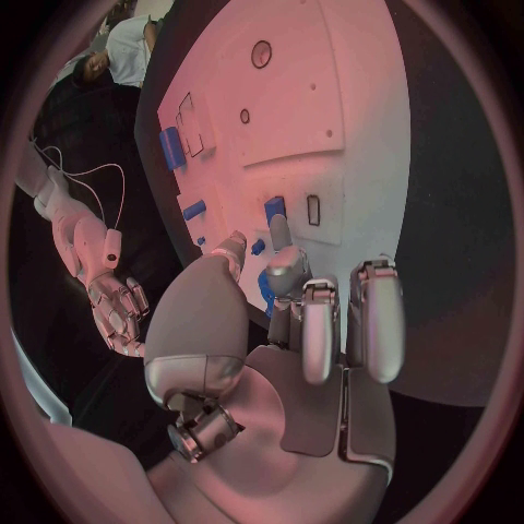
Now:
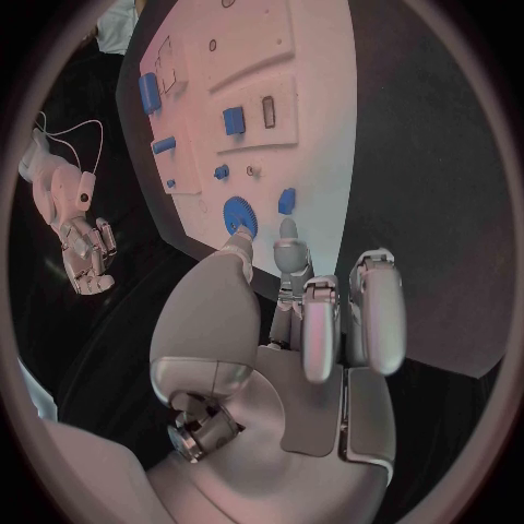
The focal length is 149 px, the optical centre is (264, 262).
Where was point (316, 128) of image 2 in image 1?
[360, 232]
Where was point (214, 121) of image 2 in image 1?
[250, 199]
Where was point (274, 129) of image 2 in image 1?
[318, 227]
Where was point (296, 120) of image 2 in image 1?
[341, 223]
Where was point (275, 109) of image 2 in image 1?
[321, 209]
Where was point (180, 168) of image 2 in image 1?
[211, 231]
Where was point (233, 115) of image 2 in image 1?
[275, 210]
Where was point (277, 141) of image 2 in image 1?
[321, 239]
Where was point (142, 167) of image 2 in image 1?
[166, 209]
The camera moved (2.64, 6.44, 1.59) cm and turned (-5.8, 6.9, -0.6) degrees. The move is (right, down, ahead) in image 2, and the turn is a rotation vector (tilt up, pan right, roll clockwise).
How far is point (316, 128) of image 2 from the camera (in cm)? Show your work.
Same point in image 1: (360, 232)
Lens distortion: too large to triangulate
Depth by eye: about 11.0 cm
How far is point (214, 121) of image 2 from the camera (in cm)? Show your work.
Same point in image 1: (250, 199)
Lens distortion: too large to triangulate
Depth by eye: about 15.1 cm
